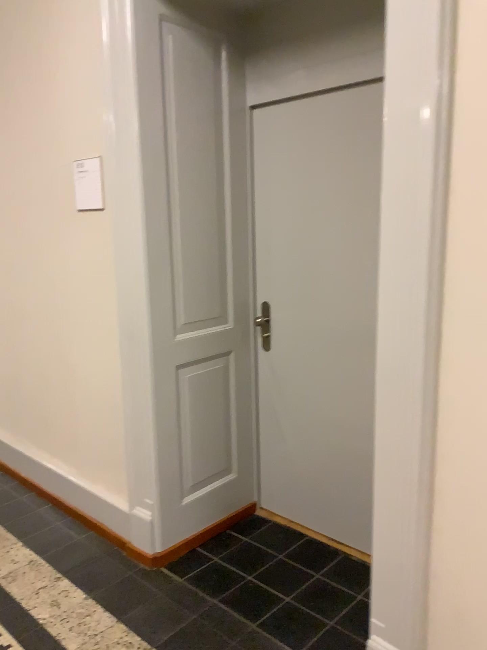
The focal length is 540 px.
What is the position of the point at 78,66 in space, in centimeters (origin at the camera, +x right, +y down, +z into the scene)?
(-69, -106, 228)

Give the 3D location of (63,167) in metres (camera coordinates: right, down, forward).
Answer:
(-0.82, -0.69, 2.46)

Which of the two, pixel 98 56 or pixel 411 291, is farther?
pixel 98 56

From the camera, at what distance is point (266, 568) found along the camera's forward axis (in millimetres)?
2283

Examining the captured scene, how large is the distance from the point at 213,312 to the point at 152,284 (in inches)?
16.1

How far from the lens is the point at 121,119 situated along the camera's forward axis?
2104mm

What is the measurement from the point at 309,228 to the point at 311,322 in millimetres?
417

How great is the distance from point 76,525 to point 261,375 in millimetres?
1171

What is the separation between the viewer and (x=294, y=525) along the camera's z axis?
8.59 feet

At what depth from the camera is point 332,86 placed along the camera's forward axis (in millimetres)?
2152

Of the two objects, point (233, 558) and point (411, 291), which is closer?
point (411, 291)

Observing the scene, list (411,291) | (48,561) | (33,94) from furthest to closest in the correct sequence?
1. (33,94)
2. (48,561)
3. (411,291)

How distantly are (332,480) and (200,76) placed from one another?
1.87 metres

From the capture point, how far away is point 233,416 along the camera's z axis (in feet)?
8.56

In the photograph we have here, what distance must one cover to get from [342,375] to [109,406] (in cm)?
106

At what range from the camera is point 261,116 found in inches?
95.7

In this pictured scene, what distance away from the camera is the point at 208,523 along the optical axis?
101 inches

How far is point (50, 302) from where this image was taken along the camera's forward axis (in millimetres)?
2725

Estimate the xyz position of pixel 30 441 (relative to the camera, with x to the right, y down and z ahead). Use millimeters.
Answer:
(-1237, 723, 3141)

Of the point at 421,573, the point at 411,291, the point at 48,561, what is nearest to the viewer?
the point at 411,291

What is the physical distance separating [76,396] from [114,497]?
1.71ft

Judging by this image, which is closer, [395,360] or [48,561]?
[395,360]

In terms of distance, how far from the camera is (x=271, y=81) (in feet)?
7.71
